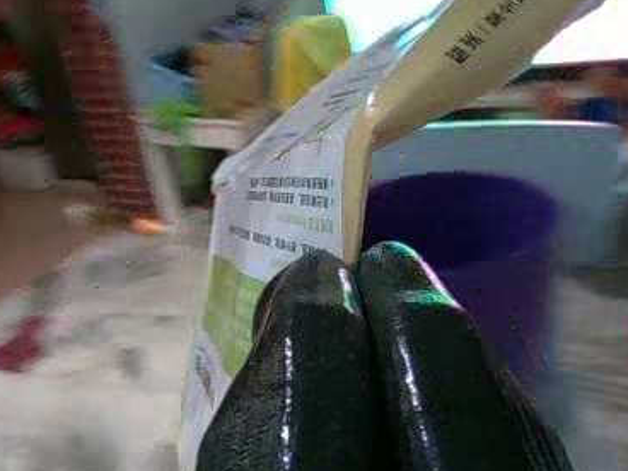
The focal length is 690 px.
Input: Which is at less depth: pixel (x=436, y=60) or pixel (x=466, y=159)?
Output: pixel (x=436, y=60)
Input: How far from the camera would you say pixel (x=523, y=14) is? A rough figure will do.
Output: ~0.10 meters
Input: Compare the depth of pixel (x=473, y=31) and pixel (x=400, y=449); which is closer to the camera?
Output: pixel (x=400, y=449)
Input: Which object, pixel (x=473, y=62) or pixel (x=220, y=418), has more distance to the camera?
Output: pixel (x=473, y=62)
Input: What is the distance between pixel (x=466, y=159) and pixel (x=473, y=31), measured point to point? A rough figure will do.
Output: ~0.85 meters
Input: What is the distance between pixel (x=220, y=418) and pixel (x=436, y=60), measured point to point? A rough figure will do.
Output: ~0.07 meters
Input: Give the 3D distance separating pixel (x=400, y=449) and pixel (x=473, y=62). A rough figure will do.
Output: ~0.06 meters
